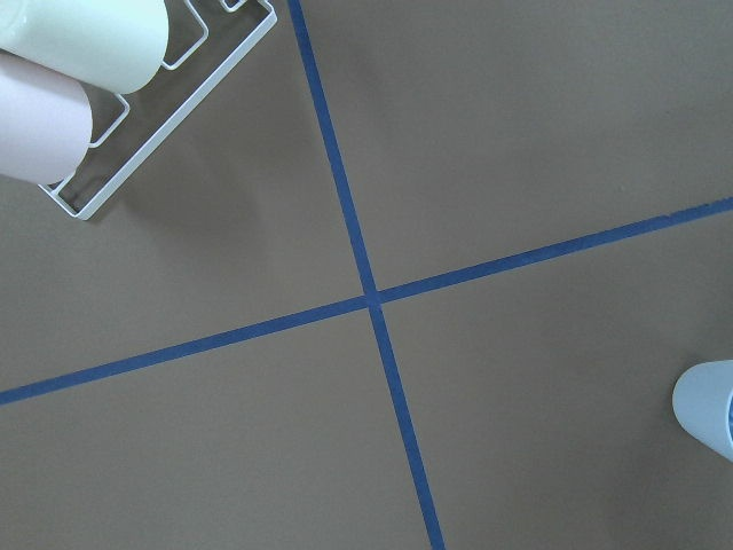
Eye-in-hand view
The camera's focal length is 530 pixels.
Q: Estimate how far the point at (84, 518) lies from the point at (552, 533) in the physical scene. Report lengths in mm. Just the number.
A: 353
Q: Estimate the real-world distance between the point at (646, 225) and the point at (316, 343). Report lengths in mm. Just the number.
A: 267
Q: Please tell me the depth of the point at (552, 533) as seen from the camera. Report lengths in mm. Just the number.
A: 392
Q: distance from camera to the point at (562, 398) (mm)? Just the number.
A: 399
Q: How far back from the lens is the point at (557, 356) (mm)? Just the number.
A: 401
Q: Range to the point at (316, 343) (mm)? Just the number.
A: 408
